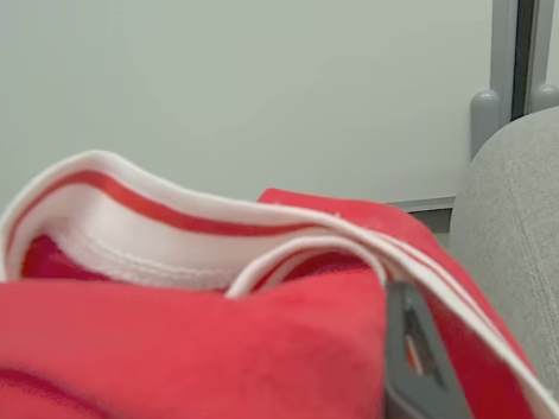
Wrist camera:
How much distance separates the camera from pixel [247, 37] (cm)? Its depth is about 73.9 cm.
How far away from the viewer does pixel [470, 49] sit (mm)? The depth is 713 mm.
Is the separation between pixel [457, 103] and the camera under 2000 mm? yes
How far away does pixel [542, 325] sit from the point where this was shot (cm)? 28.2 cm from the camera.
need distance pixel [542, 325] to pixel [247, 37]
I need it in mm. I get 557 mm.
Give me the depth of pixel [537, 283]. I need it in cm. 30.6 cm.
